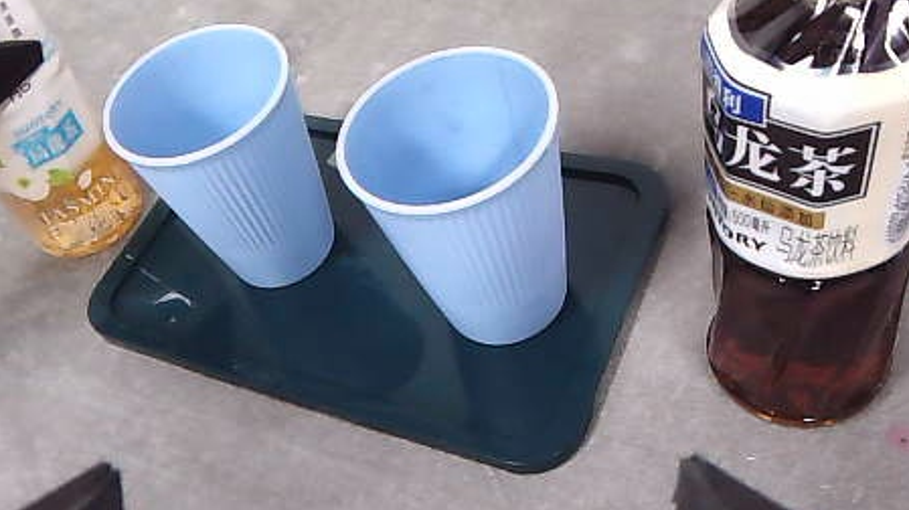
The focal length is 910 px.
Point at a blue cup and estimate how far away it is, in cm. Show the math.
Pixel: (205, 120)
Opposite edges: (152, 51), (333, 236)
Size in pixels = √((333 − 152)² + (236 − 51)²) = 259 px
True size ≈ 11.8 cm
Depth = focal length × true size / size in pixels = 910 × 11.8 / 259 = 41.5 cm
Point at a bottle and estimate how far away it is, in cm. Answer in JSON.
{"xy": [831, 49], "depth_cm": 21.3}
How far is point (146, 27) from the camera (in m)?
0.61
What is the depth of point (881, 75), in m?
0.21
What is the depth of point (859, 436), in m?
0.33
